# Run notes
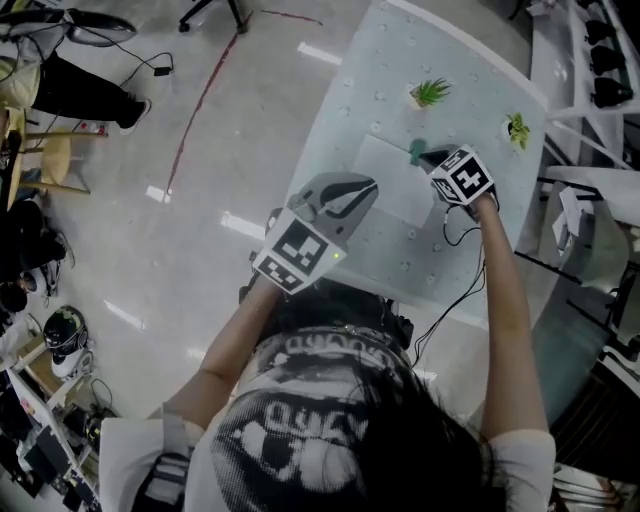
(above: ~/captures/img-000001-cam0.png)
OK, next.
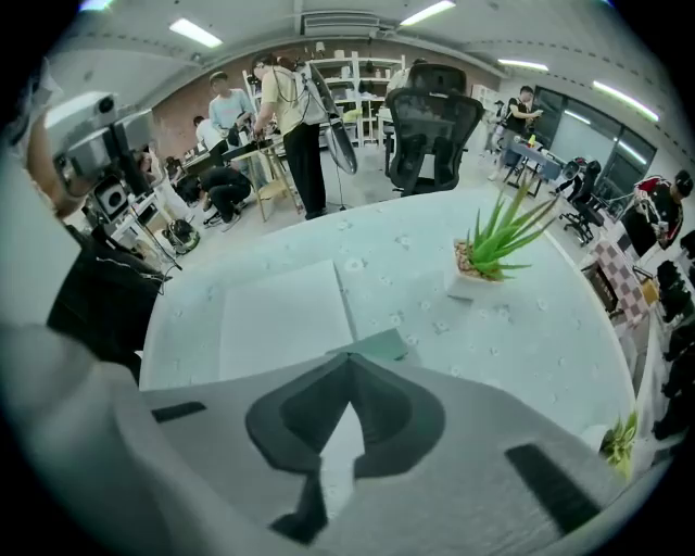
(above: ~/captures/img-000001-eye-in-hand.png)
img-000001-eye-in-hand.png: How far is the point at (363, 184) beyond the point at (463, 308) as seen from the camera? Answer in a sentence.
From the viewpoint, the point at (363, 184) is farther than the point at (463, 308) by approximately 1740 millimeters.

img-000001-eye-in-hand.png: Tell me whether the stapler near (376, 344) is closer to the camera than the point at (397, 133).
Yes.

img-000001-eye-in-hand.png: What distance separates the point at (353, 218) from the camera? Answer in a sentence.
Measured from the camera, the point at (353, 218) is 253 millimeters away.

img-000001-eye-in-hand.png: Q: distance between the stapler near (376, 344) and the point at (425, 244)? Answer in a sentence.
From the stapler near (376, 344) to the point at (425, 244) it is 154 millimeters.

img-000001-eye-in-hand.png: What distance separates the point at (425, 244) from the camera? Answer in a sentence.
The image puts the point at (425, 244) at a depth of 206 millimeters.

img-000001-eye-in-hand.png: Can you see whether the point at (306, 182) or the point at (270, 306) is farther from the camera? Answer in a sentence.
As for the point at (306, 182) and the point at (270, 306), the farther away is the point at (306, 182).

